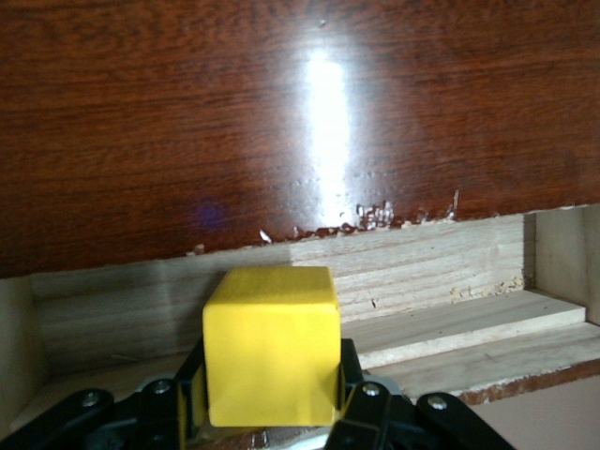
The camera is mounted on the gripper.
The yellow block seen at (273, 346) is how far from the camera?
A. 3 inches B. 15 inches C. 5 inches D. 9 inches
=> C
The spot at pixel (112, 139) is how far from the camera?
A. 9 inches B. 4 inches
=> B
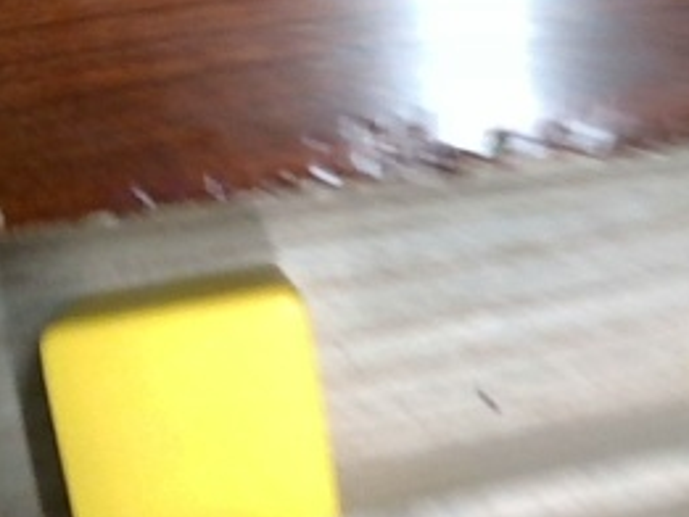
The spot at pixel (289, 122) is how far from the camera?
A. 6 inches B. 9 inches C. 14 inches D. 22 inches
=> A
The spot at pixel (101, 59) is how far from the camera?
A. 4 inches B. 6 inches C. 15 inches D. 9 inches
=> B
